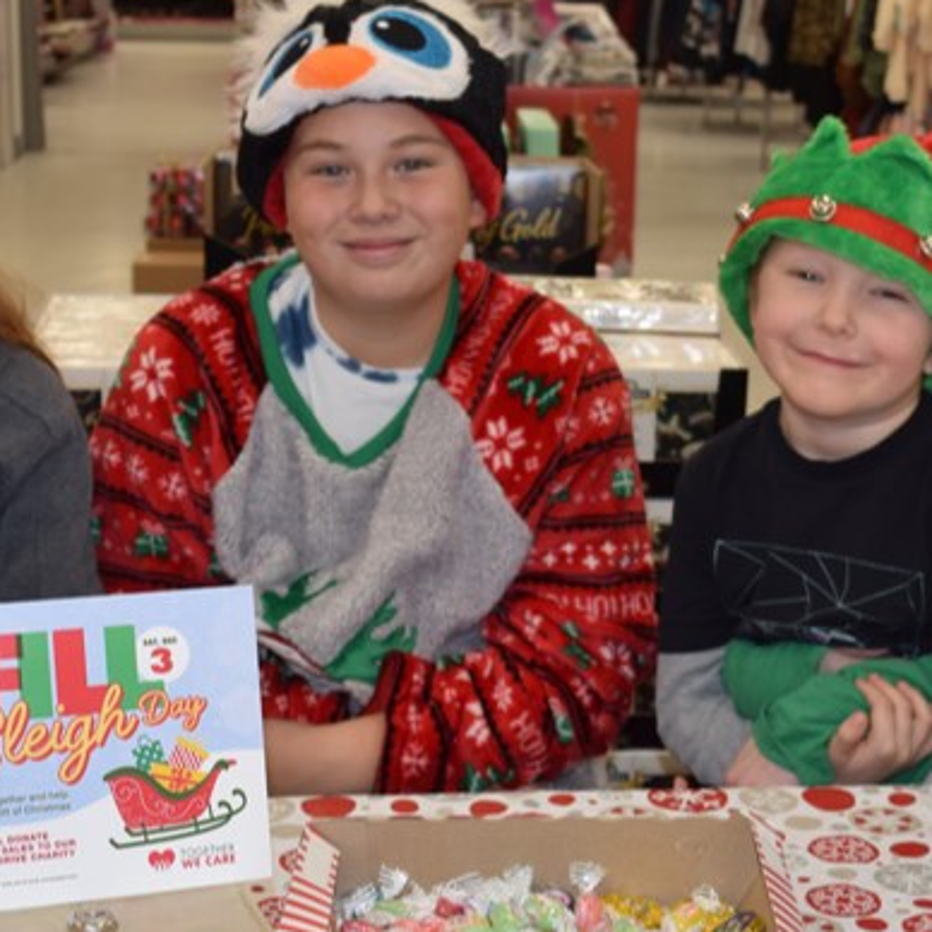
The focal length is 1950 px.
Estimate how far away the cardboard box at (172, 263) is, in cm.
514.1
